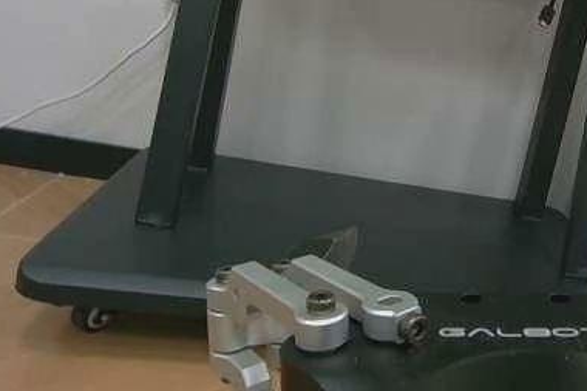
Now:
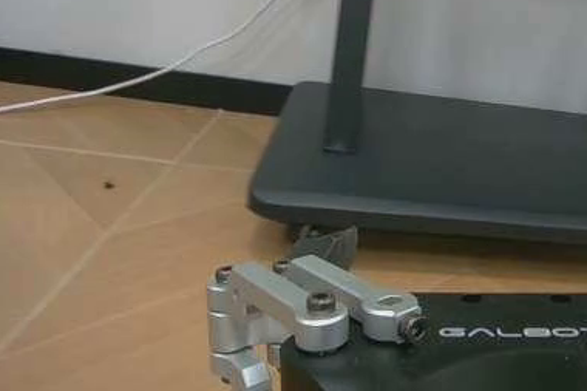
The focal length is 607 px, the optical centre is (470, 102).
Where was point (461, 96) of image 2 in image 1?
[329, 169]
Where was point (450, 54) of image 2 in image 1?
[319, 125]
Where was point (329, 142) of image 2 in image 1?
[142, 214]
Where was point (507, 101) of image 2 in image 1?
[379, 176]
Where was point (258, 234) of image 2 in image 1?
[37, 318]
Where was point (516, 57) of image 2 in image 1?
[390, 131]
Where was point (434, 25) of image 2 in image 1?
[304, 94]
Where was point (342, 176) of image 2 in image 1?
[144, 253]
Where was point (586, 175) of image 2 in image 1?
[434, 258]
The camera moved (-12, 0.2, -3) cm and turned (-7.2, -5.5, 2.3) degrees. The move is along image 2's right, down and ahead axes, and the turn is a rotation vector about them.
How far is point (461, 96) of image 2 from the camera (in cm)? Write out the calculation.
Same point in image 1: (329, 169)
Lens distortion: small
Corrected for the turn = (329, 169) rotated by (7.2, 5.5, -2.3) degrees = (391, 96)
Shift in x = 391 - 461 = -70 px
Pixels from centre = 391 - 470 = -79 px
Depth = (focal length * move right - pixels from centre * move ahead) / shift = (607 * (-12) - (-79) * (-3)) / (-70) = (-7284 - 237) / (-70) = -7521 / (-70) = 107.4 cm
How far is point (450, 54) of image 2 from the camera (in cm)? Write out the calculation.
Same point in image 1: (319, 125)
Lens distortion: small
Corrected for the turn = (319, 125) rotated by (7.2, 5.5, -2.3) degrees = (379, 54)
Shift in x = 379 - 450 = -71 px
Pixels from centre = 379 - 470 = -91 px
Depth = (focal length * move right - pixels from centre * move ahead) / shift = (607 * (-12) - (-91) * (-3)) / (-71) = (-7284 - 273) / (-71) = -7557 / (-71) = 106.4 cm
